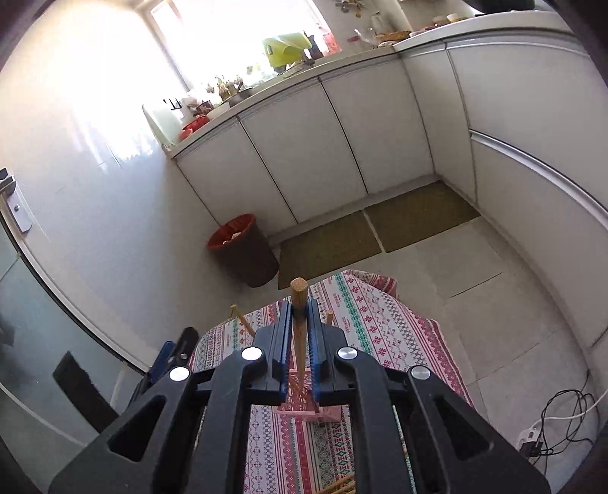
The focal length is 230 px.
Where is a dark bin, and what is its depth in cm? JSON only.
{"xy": [247, 256], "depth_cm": 105.2}
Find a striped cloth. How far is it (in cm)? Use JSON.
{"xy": [372, 325], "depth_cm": 44.8}
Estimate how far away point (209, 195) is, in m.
1.149
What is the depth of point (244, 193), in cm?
115.0
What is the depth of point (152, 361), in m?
0.471
